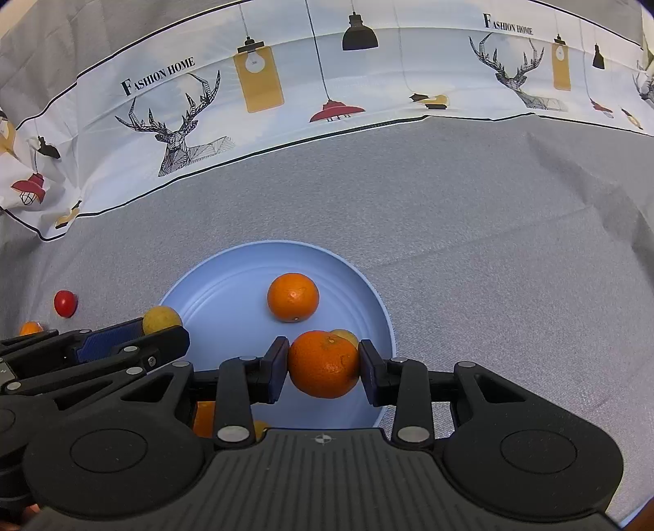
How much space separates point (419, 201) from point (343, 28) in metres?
0.32

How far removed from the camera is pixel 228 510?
36 mm

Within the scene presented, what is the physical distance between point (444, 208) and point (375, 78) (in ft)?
0.96

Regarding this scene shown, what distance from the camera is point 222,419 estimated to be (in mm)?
63

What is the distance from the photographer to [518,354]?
19.8 cm

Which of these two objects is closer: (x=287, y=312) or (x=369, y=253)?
(x=287, y=312)

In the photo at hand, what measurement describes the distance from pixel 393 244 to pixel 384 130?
0.619 feet

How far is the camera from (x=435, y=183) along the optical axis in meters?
0.30

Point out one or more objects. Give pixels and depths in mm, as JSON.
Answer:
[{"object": "loose orange", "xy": [292, 296], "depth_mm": 218}]

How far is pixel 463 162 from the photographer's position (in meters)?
0.32

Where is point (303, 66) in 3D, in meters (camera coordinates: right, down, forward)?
(-0.033, -0.327, 0.403)

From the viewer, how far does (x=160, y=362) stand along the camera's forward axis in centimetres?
13.9

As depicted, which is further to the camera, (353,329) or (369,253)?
(369,253)

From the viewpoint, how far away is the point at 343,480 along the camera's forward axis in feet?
0.15

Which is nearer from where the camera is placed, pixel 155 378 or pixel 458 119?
pixel 155 378

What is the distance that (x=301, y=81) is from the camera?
1.377 ft

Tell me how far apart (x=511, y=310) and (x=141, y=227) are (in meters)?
0.41

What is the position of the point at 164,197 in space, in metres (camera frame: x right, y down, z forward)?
(-0.212, -0.101, 0.356)
